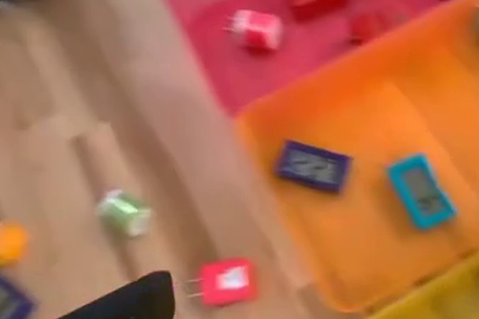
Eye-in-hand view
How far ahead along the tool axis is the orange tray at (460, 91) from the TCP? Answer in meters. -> 0.343 meters
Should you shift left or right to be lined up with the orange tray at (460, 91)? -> right
